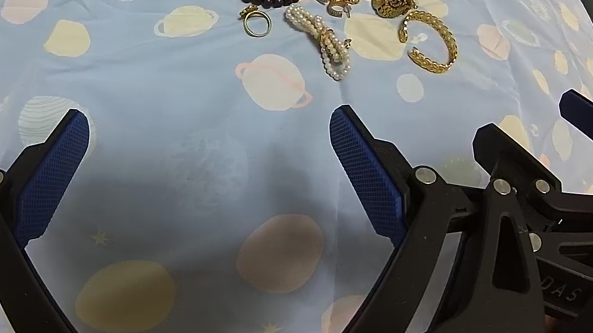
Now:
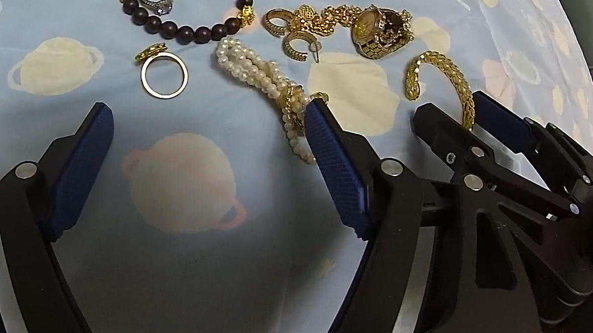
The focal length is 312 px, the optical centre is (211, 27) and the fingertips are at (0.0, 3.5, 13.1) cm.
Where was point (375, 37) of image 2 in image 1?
[386, 2]
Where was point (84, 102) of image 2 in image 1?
[209, 40]
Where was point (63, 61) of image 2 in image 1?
[192, 19]
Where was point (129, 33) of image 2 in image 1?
[232, 2]
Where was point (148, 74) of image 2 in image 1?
[248, 23]
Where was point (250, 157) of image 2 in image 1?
[310, 68]
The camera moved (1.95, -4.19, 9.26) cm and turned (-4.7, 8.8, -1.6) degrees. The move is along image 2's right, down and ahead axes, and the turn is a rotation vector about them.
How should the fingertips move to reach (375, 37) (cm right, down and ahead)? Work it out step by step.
Match in image 1: (386, 2)
Lens distortion: too large to triangulate
Estimated depth: about 15.1 cm
Right of the camera: about 8.8 cm
Down from the camera: about 0.5 cm
From the fingertips = (right, down, depth) - fingertips = (8.8, 0.5, 15.1) - (0.0, 3.5, 13.1) = (8.8, -3.0, 2.0) cm
If I closed now, would that point be between the fingertips? no
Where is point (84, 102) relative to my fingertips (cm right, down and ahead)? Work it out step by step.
Match in image 1: (209, 40)
Lens distortion: too large to triangulate
Estimated depth: about 12.2 cm
Right of the camera: about -5.4 cm
Down from the camera: about 3.2 cm
From the fingertips = (right, down, depth) - fingertips = (-5.4, 3.2, 12.2) - (0.0, 3.5, 13.1) = (-5.4, -0.3, -0.9) cm
If I closed now, would that point be between the fingertips? no
